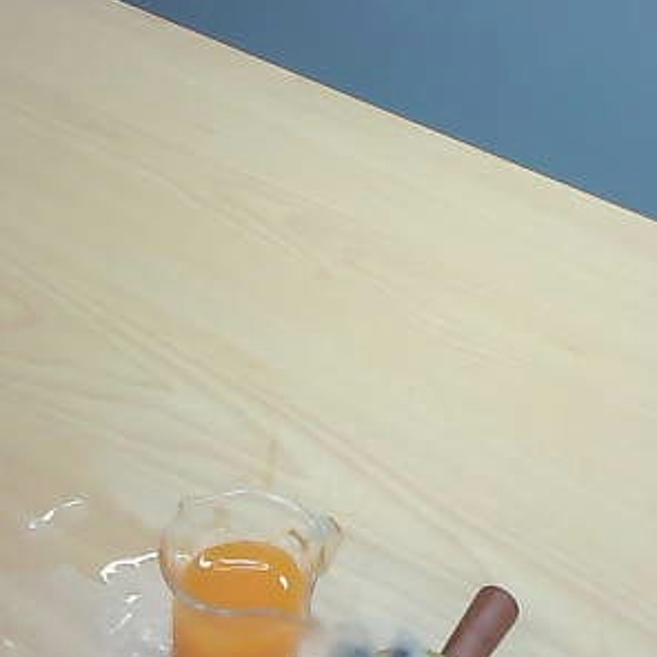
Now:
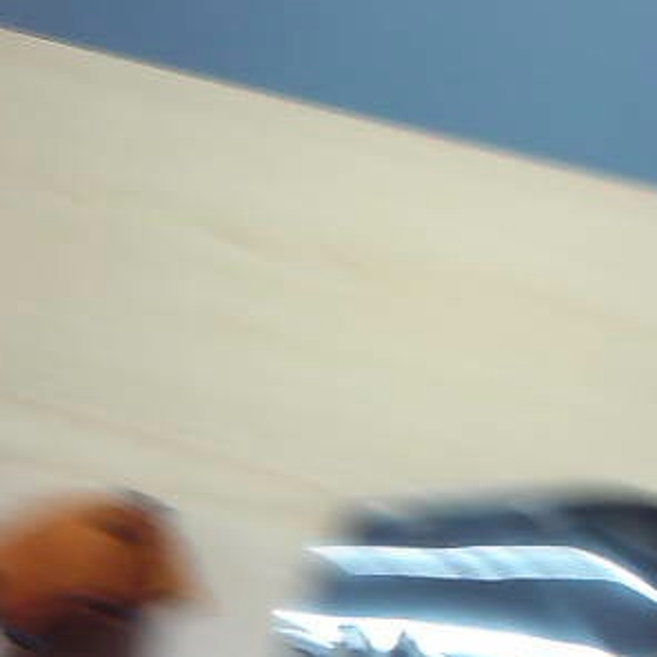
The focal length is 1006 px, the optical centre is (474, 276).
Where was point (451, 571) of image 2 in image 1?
out of view
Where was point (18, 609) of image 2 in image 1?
out of view
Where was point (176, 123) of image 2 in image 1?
out of view
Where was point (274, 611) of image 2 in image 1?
out of view
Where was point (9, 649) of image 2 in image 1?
out of view
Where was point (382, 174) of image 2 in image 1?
out of view
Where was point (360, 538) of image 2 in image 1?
out of view
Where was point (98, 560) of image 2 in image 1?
out of view
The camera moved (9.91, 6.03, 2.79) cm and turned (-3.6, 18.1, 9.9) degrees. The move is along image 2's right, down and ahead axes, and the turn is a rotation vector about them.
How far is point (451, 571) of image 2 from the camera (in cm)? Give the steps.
Match in image 1: out of view, so can't triangulate
Depth ≈ 39.1 cm
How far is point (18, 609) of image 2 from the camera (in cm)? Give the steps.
Match in image 1: out of view, so can't triangulate
Depth ≈ 29.4 cm
